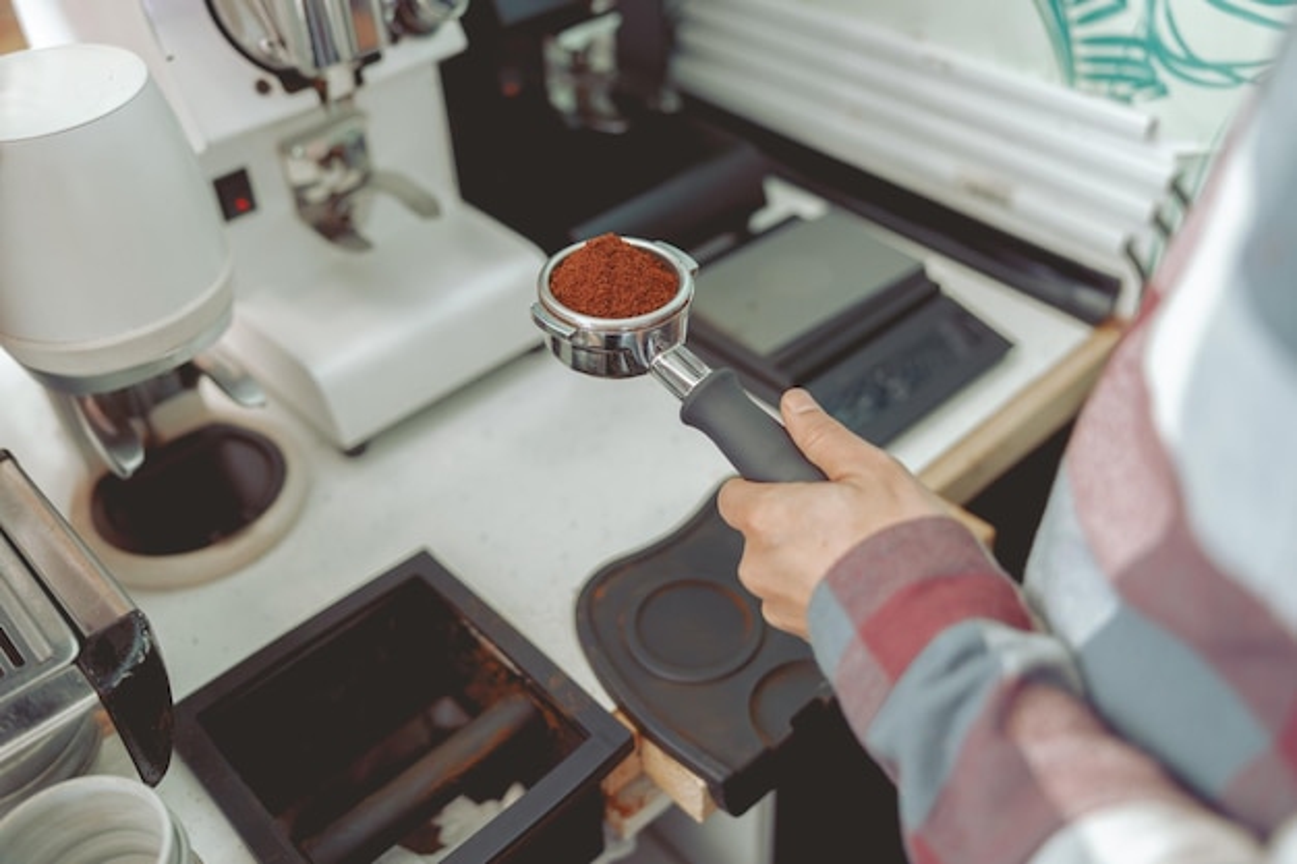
[INFO] range to the black rubber tamping mat at (x=701, y=661) (inches): 34.1
